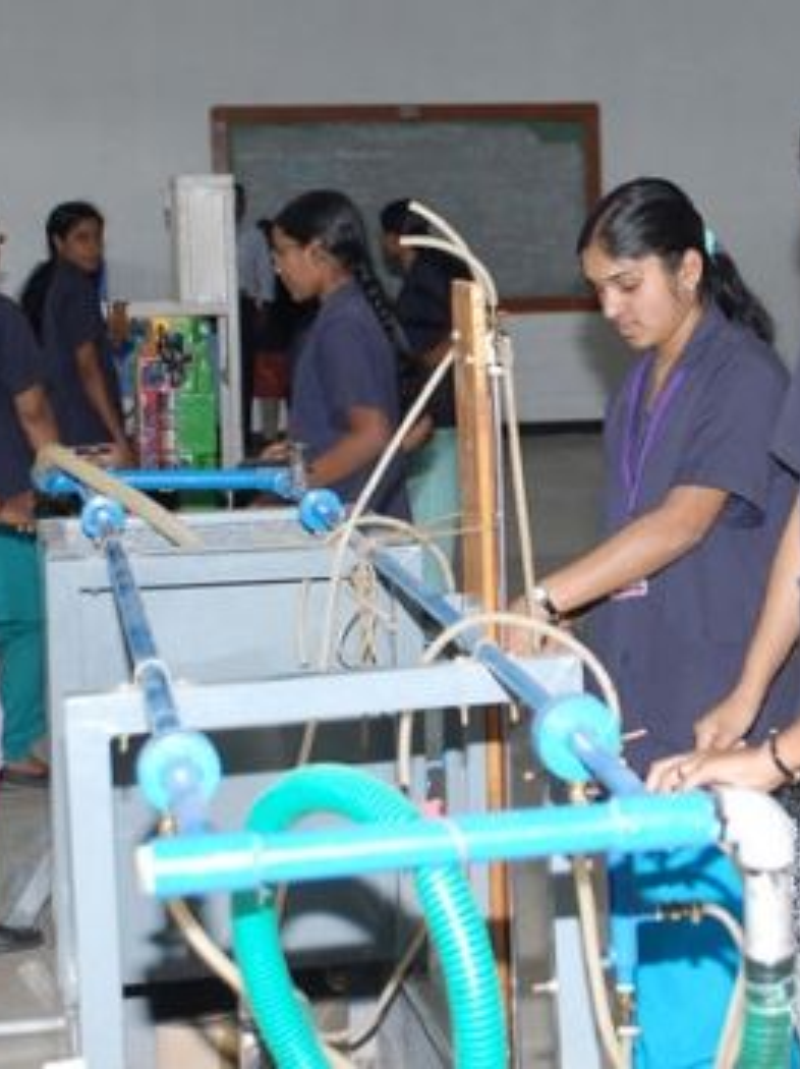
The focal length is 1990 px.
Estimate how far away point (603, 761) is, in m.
1.35
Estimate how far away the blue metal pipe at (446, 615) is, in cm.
165.6
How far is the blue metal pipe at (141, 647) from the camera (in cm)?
170.0
